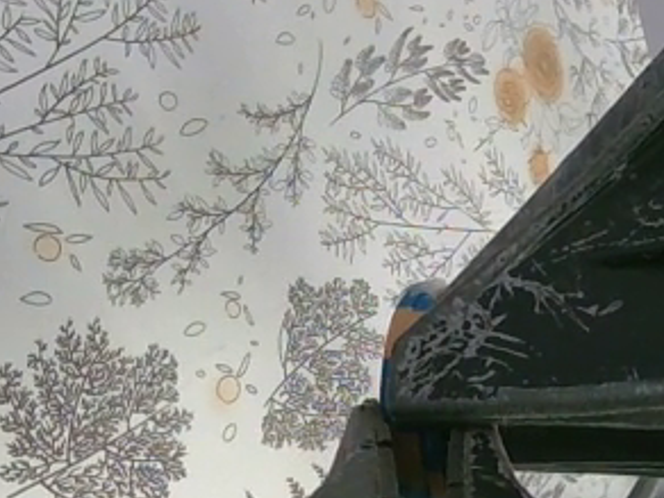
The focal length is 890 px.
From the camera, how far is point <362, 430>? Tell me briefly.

It's 131 mm away.

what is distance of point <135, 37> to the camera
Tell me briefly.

Close to 278 mm.

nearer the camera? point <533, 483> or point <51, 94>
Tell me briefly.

Looks like point <51, 94>.

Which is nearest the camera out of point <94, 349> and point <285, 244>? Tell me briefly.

Point <94, 349>, it seems.

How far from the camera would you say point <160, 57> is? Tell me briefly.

Point <160, 57> sits about 284 mm away.

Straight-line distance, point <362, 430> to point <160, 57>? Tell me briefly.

I'd say 183 mm.

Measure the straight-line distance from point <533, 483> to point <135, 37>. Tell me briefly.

The distance is about 266 mm.

